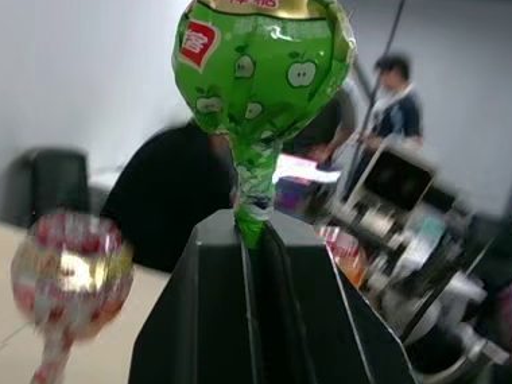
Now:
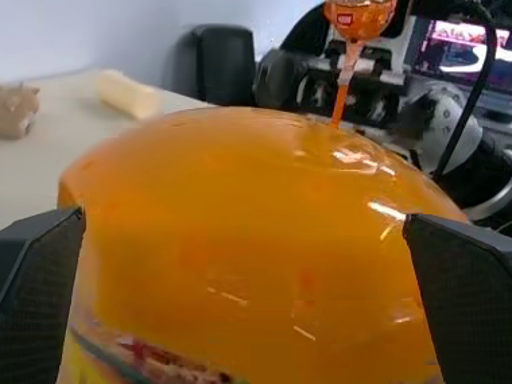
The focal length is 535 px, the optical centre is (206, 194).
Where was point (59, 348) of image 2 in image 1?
on the gripper
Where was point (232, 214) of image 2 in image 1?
out of view
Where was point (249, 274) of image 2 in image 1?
out of view
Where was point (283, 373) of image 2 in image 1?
out of view
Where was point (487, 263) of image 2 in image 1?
on the gripper
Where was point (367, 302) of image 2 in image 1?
out of view
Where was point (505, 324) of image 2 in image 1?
on the gripper
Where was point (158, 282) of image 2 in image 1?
out of view
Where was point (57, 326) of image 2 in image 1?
on the gripper
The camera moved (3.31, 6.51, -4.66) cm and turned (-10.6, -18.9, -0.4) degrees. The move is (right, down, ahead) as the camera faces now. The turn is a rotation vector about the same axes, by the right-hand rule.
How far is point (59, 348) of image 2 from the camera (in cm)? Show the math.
Same point in image 1: it moves with the camera, so can't triangulate
Depth by eye ~ 8.5 cm
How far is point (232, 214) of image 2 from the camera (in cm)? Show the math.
Same point in image 1: out of view, so can't triangulate
Depth by eye ~ 12.1 cm
